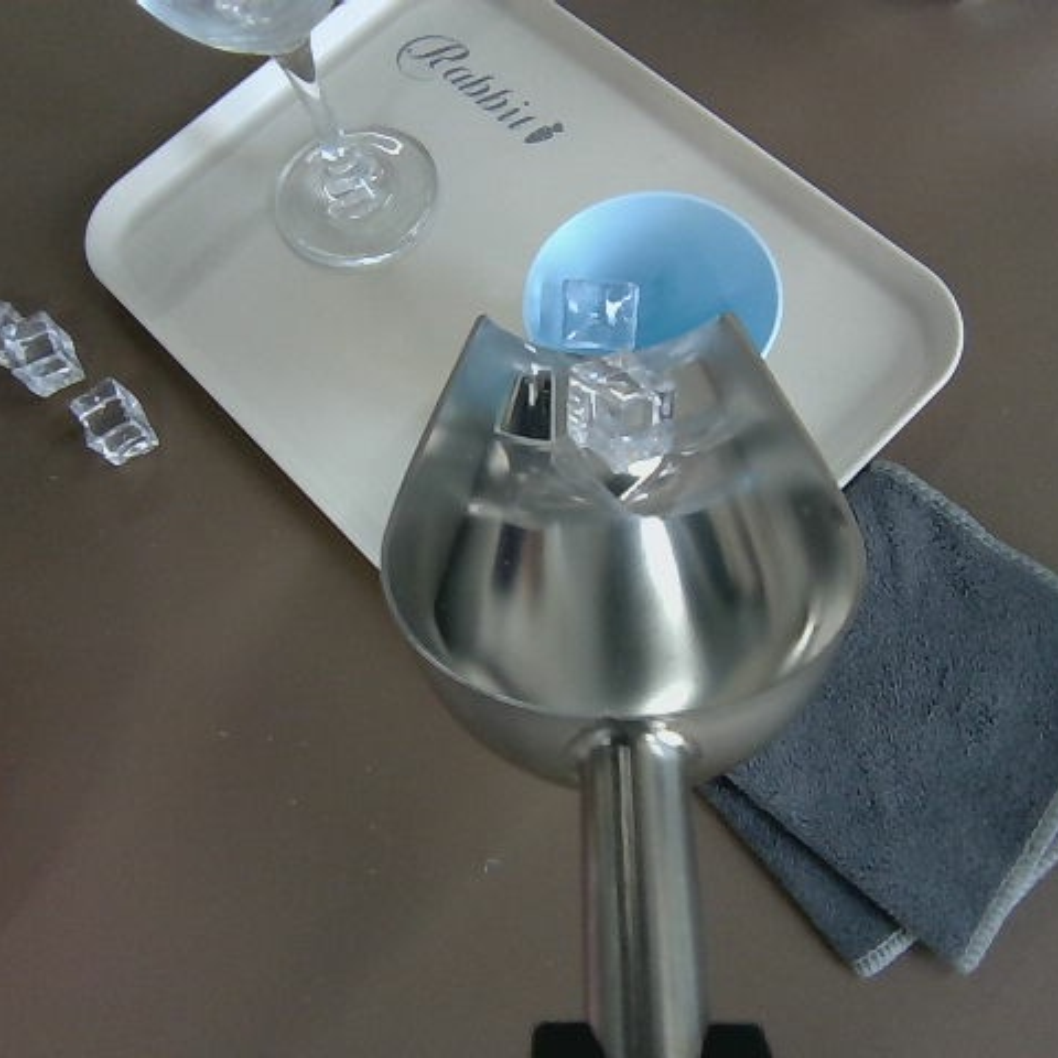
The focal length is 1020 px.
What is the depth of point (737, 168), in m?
0.408
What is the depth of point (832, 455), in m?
0.360
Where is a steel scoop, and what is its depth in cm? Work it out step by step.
Pixel: (624, 607)
Endpoints: (481, 739), (862, 555)
Size in the image = sqrt((862 - 481)^2 + (739 - 555)^2) = 423 px
True size: about 7.0 cm
Distance from the camera = focal length * true size / size in the image = 1020 * 7.0 / 423 = 16.9 cm
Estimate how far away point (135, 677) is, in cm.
36.7
